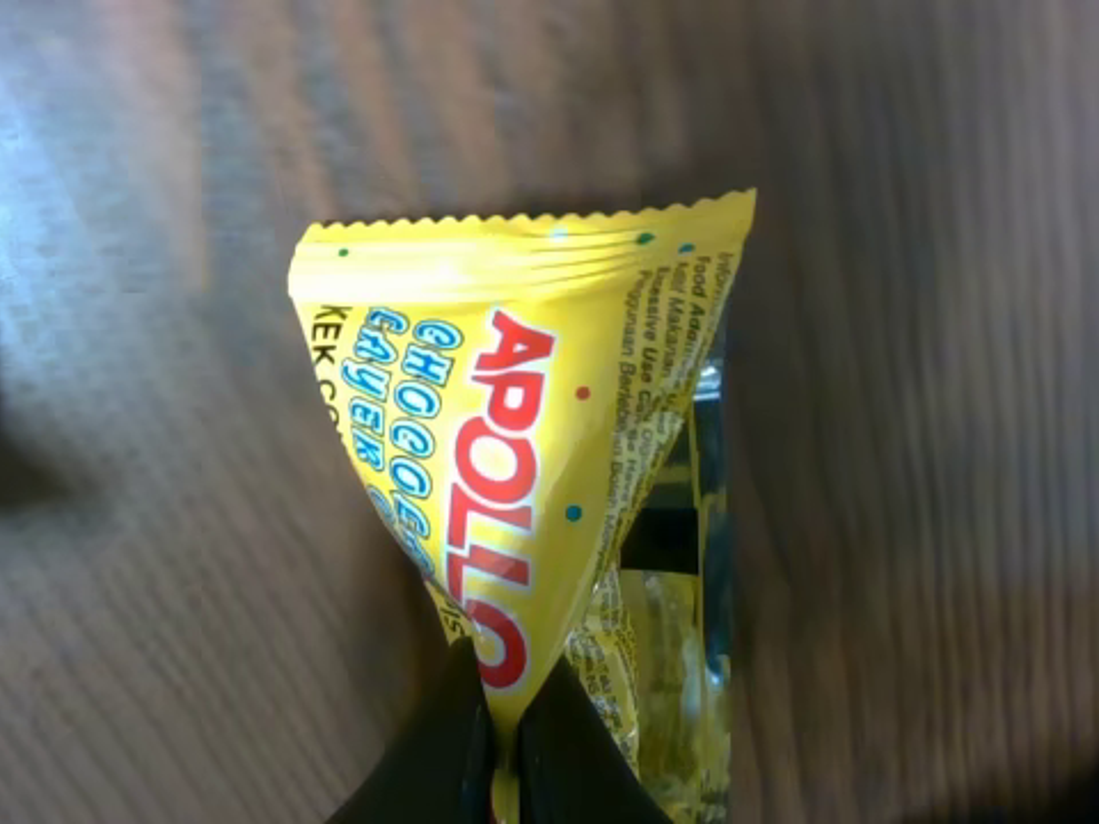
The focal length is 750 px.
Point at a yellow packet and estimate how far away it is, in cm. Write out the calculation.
Location: (507, 330)
Edge pixels: (519, 219), (553, 664)
Span in pixels = √((553 - 519)² + (664 - 219)²) = 446 px
True span ≈ 5.7 cm
Depth = focal length × true span / span in pixels = 750 × 5.7 / 446 = 9.6 cm
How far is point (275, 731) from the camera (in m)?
0.119
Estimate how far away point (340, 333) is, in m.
0.094
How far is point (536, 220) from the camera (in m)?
0.100
